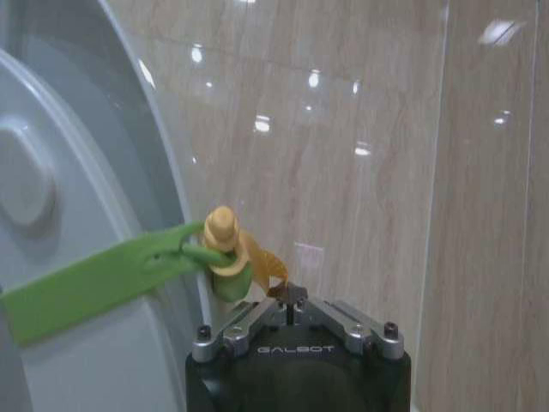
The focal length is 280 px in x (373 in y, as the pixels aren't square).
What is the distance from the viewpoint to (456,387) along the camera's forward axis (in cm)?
44.3

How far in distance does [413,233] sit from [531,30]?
1.044 feet

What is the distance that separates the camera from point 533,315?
0.332 m

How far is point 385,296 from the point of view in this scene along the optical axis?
1.955 ft

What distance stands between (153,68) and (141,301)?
62.3cm

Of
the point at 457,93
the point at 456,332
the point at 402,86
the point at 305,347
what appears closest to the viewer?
the point at 305,347

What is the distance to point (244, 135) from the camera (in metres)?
0.638

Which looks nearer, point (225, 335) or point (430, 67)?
point (225, 335)

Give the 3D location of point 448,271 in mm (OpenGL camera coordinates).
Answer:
(320, -86, -517)

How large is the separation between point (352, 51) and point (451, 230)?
0.363 meters

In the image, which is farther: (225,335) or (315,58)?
(315,58)

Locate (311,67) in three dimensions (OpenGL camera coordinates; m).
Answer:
(0.079, 0.249, -0.642)

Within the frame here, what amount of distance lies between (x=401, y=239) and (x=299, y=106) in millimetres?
317

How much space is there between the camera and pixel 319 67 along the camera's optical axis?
64.2cm

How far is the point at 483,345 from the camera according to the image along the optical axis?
401 millimetres

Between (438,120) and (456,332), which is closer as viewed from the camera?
(456,332)

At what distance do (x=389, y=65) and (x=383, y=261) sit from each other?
0.338 meters

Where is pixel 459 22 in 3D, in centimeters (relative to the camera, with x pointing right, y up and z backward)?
(40.8, 31.6, -61.8)

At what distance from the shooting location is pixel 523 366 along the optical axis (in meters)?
0.333

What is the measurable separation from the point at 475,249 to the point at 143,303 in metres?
0.498

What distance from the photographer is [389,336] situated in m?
0.123

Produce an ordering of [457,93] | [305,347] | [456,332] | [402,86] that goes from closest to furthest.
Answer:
[305,347]
[456,332]
[457,93]
[402,86]

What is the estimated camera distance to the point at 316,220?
2.033 feet
